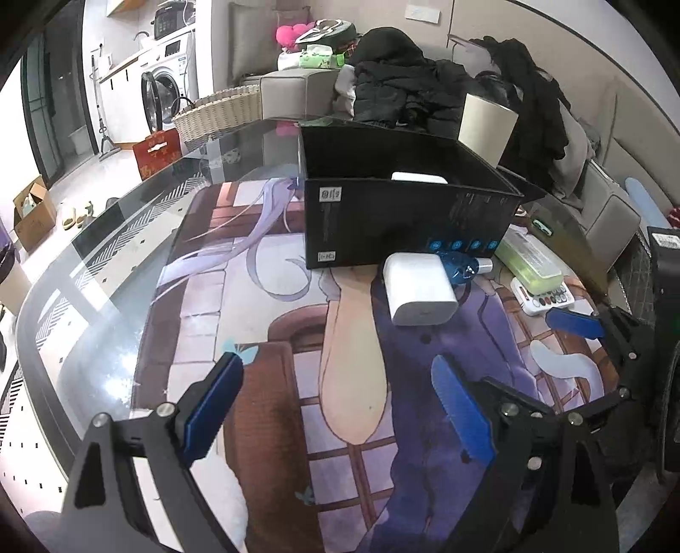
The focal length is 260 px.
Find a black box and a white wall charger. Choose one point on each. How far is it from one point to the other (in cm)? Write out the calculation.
Black box: at (362, 215), depth ≈ 16.5 cm
White wall charger: at (421, 298), depth ≈ 15.0 cm
Offset across the image ≈ 6.3 cm
Depth offset = 16.5 - 15.0 = 1.5 cm
Total distance = sqrt(offset across the image^2 + depth offset^2) = sqrt(6.3^2 + 1.5^2) = 6.5 cm
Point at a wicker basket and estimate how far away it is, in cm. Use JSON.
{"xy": [230, 108], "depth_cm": 81.3}
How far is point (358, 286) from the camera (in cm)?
18.7
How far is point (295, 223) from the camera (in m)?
0.230
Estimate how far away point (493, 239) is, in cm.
20.1
